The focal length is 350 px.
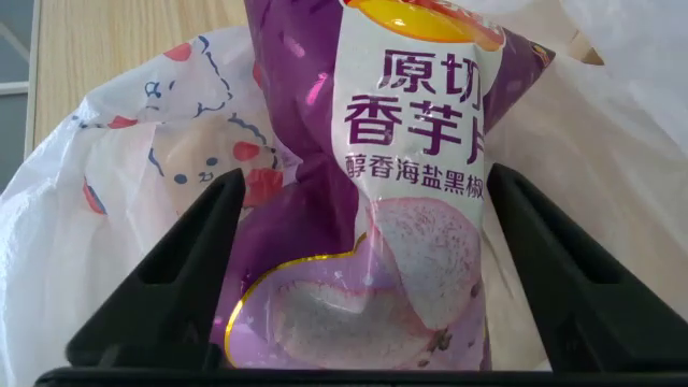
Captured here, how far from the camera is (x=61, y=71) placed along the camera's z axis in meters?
0.234

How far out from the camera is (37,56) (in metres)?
0.237

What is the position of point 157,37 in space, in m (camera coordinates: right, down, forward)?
(-0.140, -0.118, 0.262)

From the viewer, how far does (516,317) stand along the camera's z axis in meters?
0.185

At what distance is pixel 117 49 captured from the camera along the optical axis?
250 mm

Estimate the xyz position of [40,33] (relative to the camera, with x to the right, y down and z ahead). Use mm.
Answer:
(-216, -114, 247)

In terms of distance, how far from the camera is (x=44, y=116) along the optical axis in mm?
215

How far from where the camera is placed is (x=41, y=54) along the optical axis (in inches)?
9.40

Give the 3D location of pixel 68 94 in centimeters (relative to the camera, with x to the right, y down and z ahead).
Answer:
(-17.9, -6.4, 22.6)

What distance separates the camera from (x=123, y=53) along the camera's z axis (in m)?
0.249

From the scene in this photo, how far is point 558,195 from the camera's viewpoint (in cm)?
19.9

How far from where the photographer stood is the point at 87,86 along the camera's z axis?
0.231 meters
